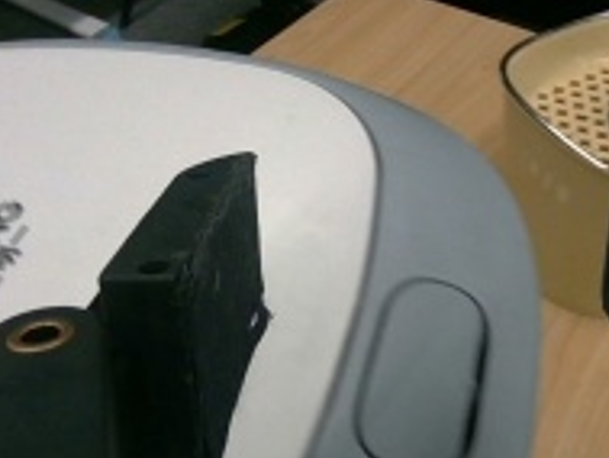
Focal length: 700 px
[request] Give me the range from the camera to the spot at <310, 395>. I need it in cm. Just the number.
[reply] 12.4
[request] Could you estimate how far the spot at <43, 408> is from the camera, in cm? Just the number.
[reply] 6.5
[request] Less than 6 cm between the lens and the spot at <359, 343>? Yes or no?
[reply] no
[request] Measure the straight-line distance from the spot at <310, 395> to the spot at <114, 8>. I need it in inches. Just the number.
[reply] 82.7
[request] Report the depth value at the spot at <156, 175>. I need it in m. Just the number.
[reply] 0.166
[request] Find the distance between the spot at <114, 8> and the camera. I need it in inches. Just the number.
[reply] 80.7
